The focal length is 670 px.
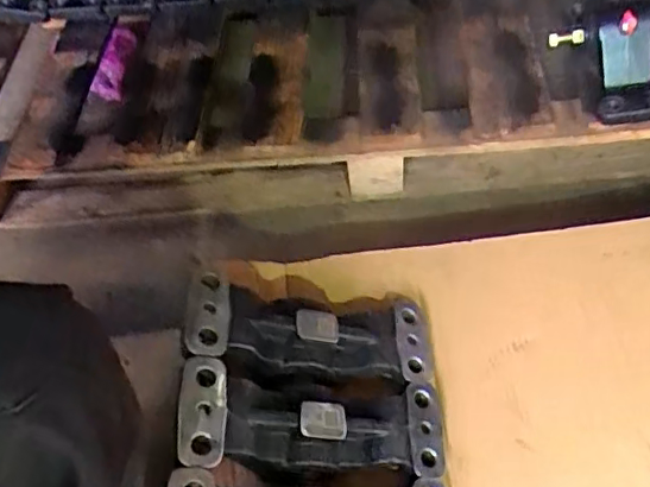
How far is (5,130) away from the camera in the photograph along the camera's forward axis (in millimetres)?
1112

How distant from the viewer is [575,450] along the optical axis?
22.81 inches

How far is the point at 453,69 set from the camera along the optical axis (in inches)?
47.65

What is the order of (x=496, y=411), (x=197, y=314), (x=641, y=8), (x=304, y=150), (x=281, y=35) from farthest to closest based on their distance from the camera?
(x=281, y=35) > (x=304, y=150) > (x=641, y=8) > (x=496, y=411) > (x=197, y=314)

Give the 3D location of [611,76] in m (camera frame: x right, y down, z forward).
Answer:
(0.395, -0.230, 0.903)

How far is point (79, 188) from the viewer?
100.4cm

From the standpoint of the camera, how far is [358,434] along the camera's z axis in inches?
21.84

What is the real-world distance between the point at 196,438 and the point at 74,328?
19.8 cm

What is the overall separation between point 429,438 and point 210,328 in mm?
207

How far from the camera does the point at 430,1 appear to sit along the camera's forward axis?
1.20 m

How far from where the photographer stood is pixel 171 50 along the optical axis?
102.0cm

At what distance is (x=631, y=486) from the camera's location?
1.803 ft

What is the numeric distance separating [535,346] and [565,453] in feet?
0.34

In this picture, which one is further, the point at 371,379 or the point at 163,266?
the point at 163,266

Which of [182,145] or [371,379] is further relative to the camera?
[182,145]

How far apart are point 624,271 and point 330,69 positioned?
2.595 ft

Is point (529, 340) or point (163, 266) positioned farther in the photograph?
point (163, 266)

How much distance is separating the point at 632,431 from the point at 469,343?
0.17 m

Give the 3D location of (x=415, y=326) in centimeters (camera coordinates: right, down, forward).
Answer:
(8.6, 7.9, 63.3)

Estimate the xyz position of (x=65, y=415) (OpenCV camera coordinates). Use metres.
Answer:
(-0.109, 0.072, 0.287)

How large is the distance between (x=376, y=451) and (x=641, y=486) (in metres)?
0.22

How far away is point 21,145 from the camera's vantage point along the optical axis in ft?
3.00

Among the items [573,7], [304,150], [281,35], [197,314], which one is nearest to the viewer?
[197,314]
